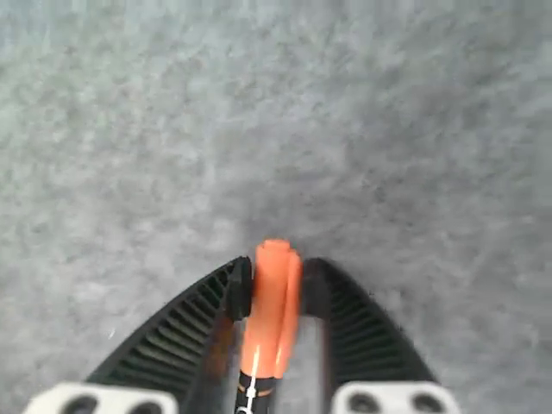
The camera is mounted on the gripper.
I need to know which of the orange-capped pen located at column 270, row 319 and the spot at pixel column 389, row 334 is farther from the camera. the orange-capped pen located at column 270, row 319
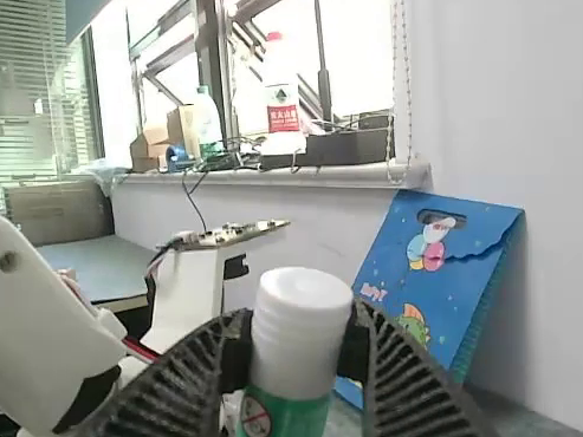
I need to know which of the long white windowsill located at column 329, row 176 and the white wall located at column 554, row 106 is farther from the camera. the long white windowsill
